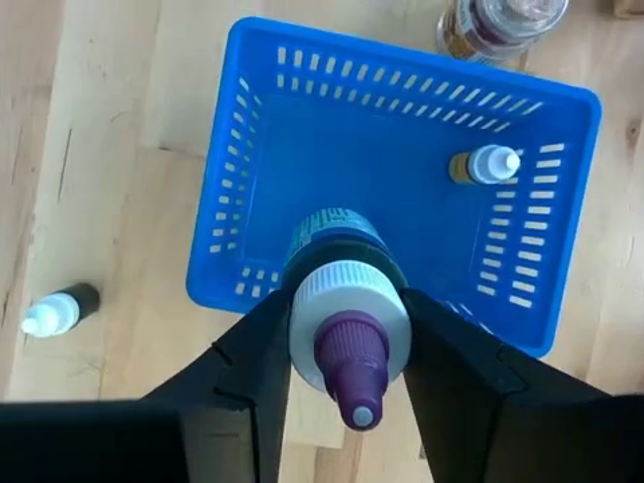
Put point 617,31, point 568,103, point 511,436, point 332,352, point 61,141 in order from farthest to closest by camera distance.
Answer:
point 617,31, point 61,141, point 568,103, point 332,352, point 511,436

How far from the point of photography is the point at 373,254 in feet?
0.347

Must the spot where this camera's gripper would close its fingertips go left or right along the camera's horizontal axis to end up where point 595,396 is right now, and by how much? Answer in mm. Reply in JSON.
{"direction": "right", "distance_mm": 28}

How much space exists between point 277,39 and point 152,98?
8.4 centimetres

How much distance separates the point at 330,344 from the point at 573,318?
0.215 meters

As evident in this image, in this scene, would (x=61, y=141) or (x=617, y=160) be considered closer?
(x=61, y=141)

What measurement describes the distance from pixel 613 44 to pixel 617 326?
15.6cm

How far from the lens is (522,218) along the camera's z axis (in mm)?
209

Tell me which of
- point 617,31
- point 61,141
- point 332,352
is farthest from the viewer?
point 617,31

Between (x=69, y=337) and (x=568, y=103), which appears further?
(x=69, y=337)

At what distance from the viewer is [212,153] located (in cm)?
16.7

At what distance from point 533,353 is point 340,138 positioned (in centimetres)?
13.5

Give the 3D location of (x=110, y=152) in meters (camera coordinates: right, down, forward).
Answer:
(-0.107, -0.045, 0.217)

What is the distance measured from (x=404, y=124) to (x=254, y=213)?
3.58 inches

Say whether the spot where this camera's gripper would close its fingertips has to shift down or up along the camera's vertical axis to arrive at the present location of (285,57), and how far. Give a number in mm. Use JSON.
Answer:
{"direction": "up", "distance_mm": 95}

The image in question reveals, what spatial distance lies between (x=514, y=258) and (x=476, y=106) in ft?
0.241

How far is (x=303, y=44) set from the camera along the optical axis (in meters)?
0.171

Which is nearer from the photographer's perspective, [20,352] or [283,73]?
[283,73]

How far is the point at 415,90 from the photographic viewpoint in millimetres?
196

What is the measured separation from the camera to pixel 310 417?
236mm

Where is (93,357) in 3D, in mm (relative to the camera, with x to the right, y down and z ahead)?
(-119, 61, 223)

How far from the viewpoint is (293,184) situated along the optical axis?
0.739 feet

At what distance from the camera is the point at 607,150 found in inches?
9.49

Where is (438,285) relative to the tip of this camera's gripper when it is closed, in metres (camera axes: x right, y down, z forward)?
(0.054, 0.005, 0.126)

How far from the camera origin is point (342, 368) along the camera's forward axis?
7.9 cm

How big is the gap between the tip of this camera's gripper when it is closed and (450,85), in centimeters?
12.4

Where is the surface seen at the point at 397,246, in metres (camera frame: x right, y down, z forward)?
(0.040, 0.002, 0.233)
